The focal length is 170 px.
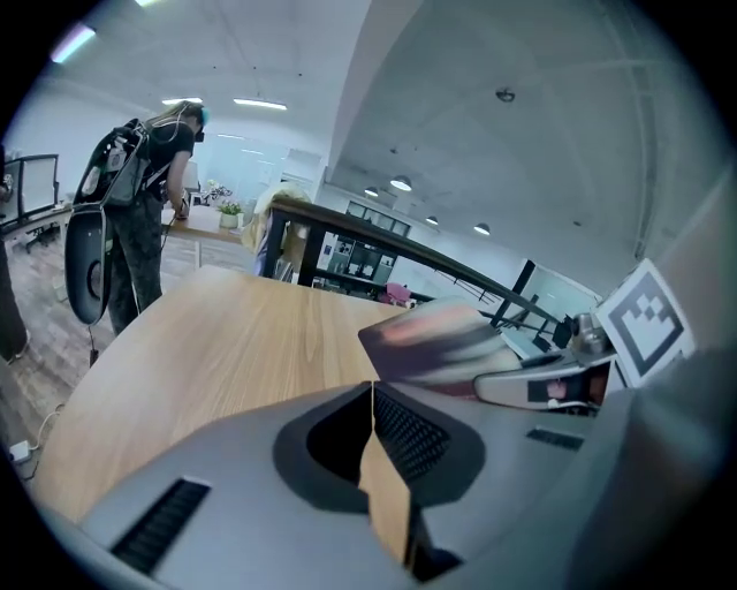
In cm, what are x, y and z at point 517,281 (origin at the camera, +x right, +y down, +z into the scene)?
(468.3, -42.7, 439.0)

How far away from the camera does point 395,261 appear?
7034mm

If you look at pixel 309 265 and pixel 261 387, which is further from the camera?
pixel 309 265

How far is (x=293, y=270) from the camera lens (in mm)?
720

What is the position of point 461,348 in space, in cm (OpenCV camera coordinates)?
(10.0, 5.6, 16.6)

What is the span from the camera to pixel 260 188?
356.0cm

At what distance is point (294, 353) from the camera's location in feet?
1.00

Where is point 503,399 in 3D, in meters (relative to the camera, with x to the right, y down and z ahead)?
(0.117, 0.089, 0.113)

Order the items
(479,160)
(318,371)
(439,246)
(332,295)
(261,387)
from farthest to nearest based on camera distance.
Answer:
(439,246) → (479,160) → (332,295) → (318,371) → (261,387)

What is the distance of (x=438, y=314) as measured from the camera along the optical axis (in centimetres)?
19.2

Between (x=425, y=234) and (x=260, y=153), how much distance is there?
6383 mm

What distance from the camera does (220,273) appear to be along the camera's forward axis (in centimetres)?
42.7

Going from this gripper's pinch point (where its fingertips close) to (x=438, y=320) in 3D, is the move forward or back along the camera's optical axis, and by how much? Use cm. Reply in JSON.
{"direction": "forward", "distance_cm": 7.9}

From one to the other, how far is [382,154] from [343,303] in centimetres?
526.9

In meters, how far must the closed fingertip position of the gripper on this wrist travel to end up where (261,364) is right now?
0.24

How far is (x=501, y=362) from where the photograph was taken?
142 millimetres

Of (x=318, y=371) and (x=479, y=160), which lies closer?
(x=318, y=371)

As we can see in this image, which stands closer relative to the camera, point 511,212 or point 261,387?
point 261,387

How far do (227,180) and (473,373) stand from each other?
5505 millimetres

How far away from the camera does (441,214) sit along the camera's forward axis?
19.410 ft

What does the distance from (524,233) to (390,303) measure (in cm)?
589.1

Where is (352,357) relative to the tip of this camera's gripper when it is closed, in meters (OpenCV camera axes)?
(-0.038, 0.080, 0.245)

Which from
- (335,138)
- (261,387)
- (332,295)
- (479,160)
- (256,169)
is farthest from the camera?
(256,169)

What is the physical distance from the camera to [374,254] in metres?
6.88

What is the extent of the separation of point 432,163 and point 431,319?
5.02 m

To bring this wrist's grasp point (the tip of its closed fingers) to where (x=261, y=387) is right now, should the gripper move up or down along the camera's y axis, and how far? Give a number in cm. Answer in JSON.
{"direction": "down", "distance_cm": 8.4}

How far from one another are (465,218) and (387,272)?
368.9 cm
